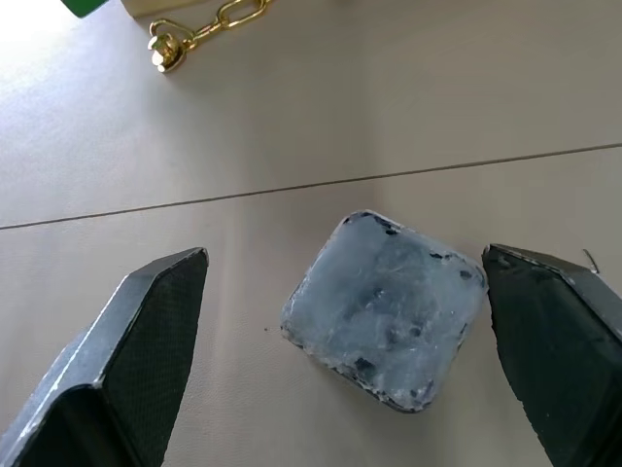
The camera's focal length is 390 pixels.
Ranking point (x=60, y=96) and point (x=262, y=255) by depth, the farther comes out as point (x=60, y=96).
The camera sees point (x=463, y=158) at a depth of 13.0 cm.
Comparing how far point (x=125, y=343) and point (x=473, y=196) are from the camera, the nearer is point (x=125, y=343).
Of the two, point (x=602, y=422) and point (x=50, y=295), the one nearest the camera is point (x=602, y=422).
